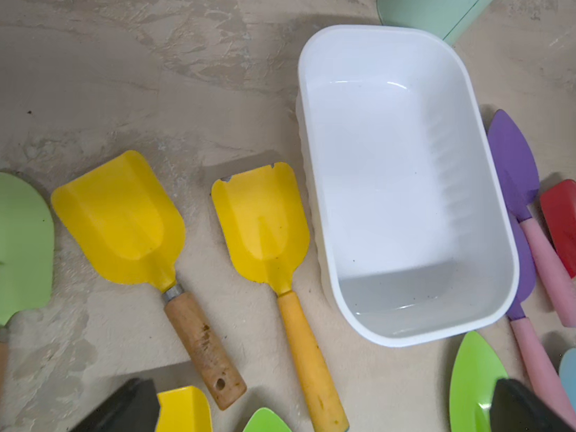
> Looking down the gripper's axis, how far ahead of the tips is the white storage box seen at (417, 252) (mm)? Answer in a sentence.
In the gripper's forward direction, the gap from the tips to the white storage box seen at (417, 252) measures 215 millimeters.
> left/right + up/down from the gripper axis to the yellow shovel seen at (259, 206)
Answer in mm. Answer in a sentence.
It's 53 millimeters left and 49 millimeters down in the gripper's frame.
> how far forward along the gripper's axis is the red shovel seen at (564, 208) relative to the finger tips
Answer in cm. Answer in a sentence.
Moving straight along its axis, the tool tip reaches the level of the red shovel seen at (564, 208) after 27.5 centimeters.
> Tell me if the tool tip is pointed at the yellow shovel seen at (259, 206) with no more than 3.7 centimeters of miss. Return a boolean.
false
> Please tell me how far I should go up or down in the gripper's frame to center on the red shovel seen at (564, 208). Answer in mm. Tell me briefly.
You'd move 97 millimeters down.
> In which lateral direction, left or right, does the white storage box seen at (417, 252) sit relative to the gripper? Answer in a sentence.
To bring the tool in line with the white storage box seen at (417, 252), nudge it right.
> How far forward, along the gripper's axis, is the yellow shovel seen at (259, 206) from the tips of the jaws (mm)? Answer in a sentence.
Projected onto the approach axis, the distance from the fingertips to the yellow shovel seen at (259, 206) comes to 192 millimeters.
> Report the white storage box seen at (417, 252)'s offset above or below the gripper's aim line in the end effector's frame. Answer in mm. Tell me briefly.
Shift 109 millimeters down.
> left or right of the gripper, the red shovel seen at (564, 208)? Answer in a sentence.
With respect to the fingers, the red shovel seen at (564, 208) is located on the right.
